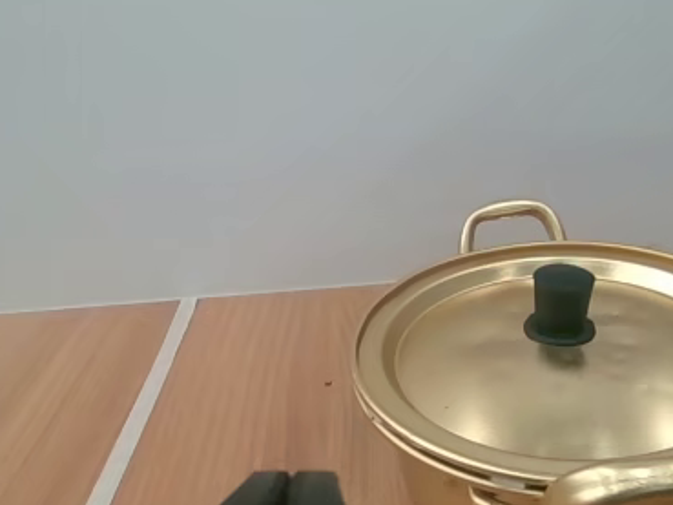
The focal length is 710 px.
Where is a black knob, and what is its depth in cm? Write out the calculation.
Pixel: (560, 321)
Edges: (559, 265), (559, 345)
Apparent size = 345 - 265 = 80 px
True size ~ 3.1 cm
Distance from the camera = focal length * true size / apparent size = 710 * 3.1 / 80 = 27.5 cm
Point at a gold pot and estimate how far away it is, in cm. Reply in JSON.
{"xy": [577, 394], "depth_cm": 24.9}
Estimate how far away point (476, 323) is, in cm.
29.8
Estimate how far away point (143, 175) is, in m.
0.461
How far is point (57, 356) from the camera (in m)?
0.454
